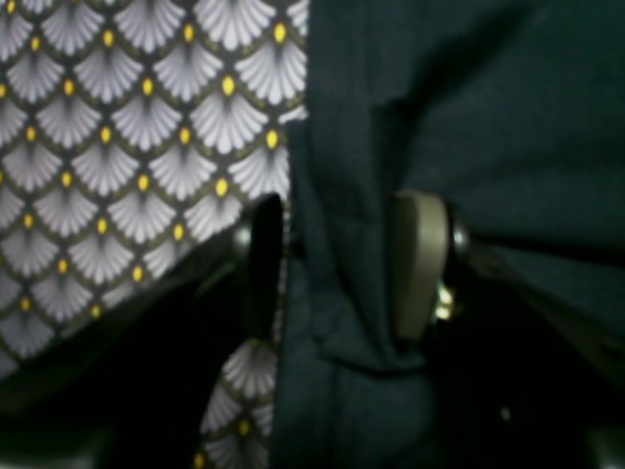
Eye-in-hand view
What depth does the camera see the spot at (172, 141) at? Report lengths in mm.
152 millimeters

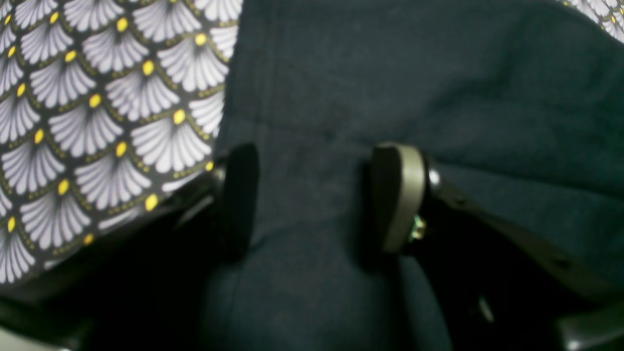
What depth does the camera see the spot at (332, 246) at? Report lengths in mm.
115 millimeters

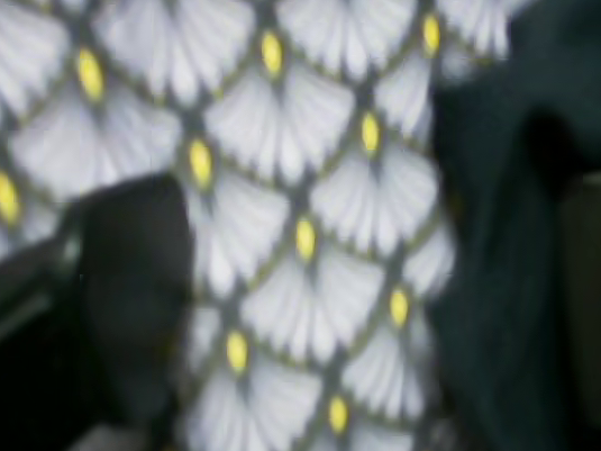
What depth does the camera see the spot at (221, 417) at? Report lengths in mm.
132 millimeters

